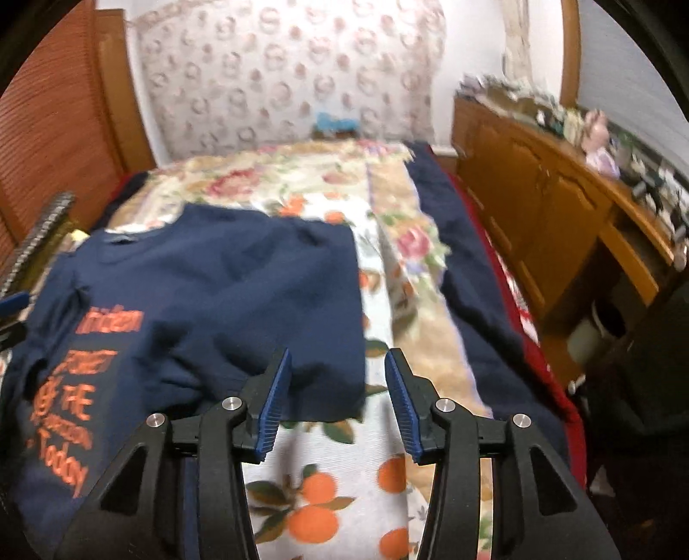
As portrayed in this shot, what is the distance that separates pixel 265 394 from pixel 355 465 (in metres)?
0.077

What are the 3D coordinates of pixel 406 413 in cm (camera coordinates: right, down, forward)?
(2.3, 4.2, 7.9)

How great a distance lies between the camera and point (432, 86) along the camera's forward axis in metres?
1.443

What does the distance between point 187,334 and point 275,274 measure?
0.256 ft

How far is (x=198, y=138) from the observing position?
5.549ft

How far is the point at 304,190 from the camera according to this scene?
2.909ft

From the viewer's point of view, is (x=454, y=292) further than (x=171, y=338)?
Yes

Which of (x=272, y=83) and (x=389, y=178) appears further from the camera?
(x=272, y=83)

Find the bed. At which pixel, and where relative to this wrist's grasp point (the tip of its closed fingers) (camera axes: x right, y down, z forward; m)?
(327,495), offset (-0.007, 0.073, -0.022)

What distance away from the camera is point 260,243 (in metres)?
0.216

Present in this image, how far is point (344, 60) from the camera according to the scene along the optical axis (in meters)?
1.343

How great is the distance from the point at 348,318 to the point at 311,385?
49 mm

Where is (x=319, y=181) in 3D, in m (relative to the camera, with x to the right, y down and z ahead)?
(-0.065, -0.385, 0.928)

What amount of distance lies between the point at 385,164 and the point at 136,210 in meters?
1.078

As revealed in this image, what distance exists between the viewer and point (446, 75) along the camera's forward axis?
1.360m

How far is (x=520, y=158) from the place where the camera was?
94.7 cm

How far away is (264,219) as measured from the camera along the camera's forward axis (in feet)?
0.807

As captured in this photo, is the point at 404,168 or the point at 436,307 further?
the point at 404,168
